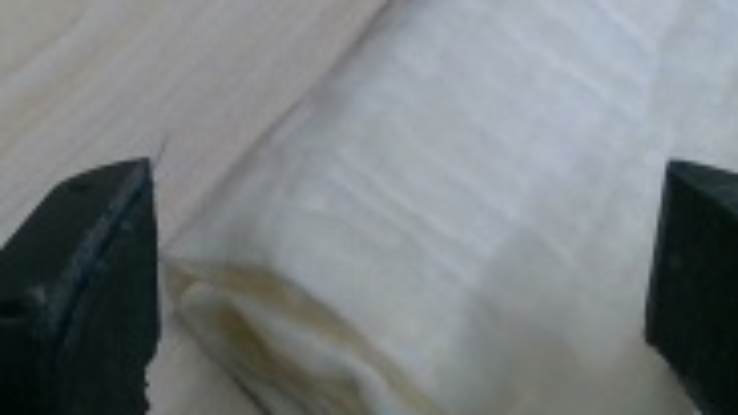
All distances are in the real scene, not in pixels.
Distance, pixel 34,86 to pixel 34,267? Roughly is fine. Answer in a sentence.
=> Going straight from pixel 34,86 to pixel 34,267 covers 8 cm.
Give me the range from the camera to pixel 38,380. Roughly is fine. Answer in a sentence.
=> The distance between the lens and pixel 38,380 is 7 cm.
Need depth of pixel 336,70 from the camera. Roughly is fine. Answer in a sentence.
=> Measured from the camera, pixel 336,70 is 15 cm away.
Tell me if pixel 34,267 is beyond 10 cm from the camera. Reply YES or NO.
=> NO.
